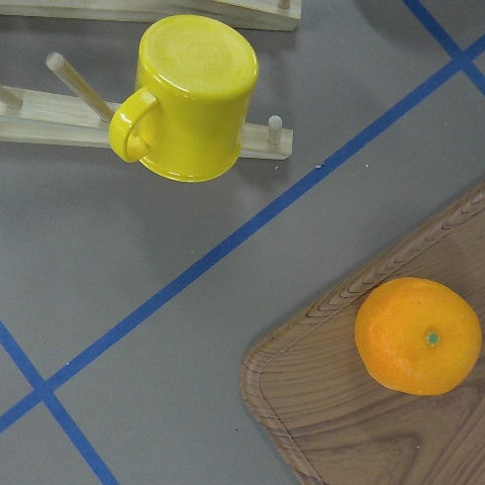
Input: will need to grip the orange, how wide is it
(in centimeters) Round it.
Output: 7 cm
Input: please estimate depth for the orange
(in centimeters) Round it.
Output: 27 cm
